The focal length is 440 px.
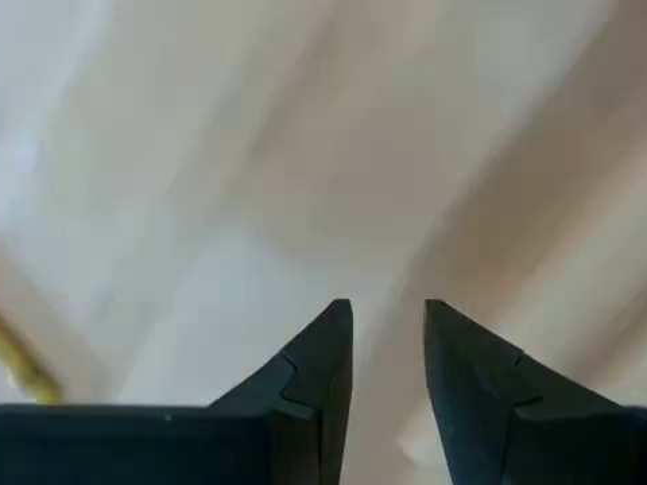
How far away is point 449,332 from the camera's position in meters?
0.083

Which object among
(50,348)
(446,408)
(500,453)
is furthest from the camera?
(50,348)

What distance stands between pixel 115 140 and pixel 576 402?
16.1cm

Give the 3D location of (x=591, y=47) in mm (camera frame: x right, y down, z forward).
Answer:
(85, -62, 133)

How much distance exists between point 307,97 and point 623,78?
103 mm

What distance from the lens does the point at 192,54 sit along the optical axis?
0.491ft

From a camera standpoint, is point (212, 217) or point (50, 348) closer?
point (212, 217)

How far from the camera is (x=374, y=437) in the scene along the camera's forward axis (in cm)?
17.6

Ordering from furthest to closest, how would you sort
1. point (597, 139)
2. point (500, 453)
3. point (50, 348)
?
1. point (50, 348)
2. point (597, 139)
3. point (500, 453)

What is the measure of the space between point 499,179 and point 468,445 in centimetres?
9.9

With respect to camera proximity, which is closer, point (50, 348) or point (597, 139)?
point (597, 139)

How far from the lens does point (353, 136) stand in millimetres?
149

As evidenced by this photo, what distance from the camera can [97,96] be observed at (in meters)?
0.157

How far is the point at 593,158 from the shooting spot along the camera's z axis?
14.1 cm

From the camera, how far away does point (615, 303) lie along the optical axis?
0.496ft

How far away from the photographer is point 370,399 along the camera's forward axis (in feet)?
0.566

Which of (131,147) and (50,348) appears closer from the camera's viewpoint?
(131,147)

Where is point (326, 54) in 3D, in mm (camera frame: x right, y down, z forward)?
(1, -62, 144)

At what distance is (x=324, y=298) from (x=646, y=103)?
0.128m

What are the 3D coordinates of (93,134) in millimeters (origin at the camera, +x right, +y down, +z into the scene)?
(-82, -39, 161)

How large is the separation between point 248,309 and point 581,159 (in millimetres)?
131

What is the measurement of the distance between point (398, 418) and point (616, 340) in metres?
0.088

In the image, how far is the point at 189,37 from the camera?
5.84 inches
